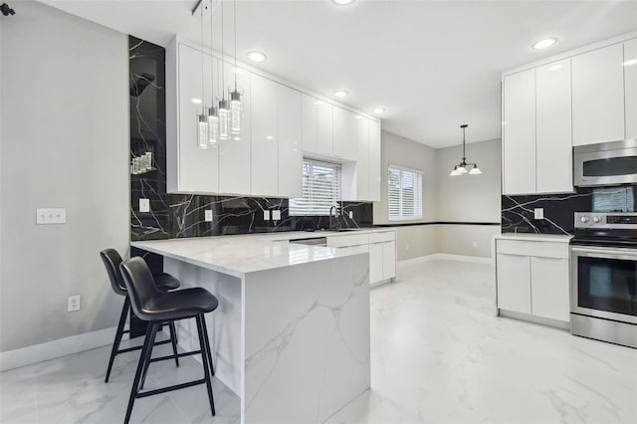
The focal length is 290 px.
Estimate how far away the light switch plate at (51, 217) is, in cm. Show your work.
Endpoints: (36, 216), (66, 215)
Real size ≈ 23.5 cm
Apparent size = √((66 − 36)² + (216 − 215)²) = 30 px
Depth = focal length × real size ÷ apparent size = 290 × 23.5 ÷ 30 = 227.2 cm
